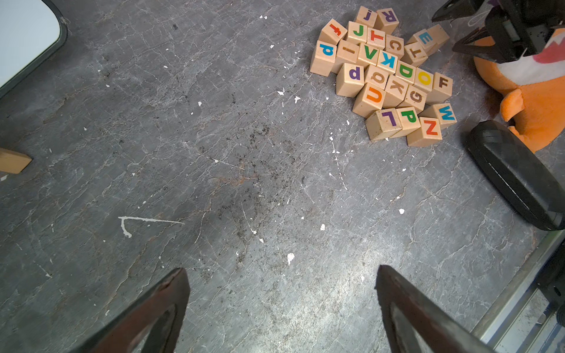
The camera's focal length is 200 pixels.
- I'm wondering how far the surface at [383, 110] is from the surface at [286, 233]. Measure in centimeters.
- roughly 19.8cm
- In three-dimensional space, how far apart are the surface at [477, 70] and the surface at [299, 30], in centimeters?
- roughly 31.2cm
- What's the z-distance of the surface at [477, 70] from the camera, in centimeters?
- roughly 33.7cm
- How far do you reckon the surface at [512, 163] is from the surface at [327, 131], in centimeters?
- roughly 25.3cm
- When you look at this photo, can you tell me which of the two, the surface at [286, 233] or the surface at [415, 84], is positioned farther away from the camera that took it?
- the surface at [415, 84]
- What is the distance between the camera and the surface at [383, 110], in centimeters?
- roughly 26.5cm
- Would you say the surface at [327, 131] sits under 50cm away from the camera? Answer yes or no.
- yes
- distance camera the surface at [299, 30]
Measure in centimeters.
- roughly 31.5cm
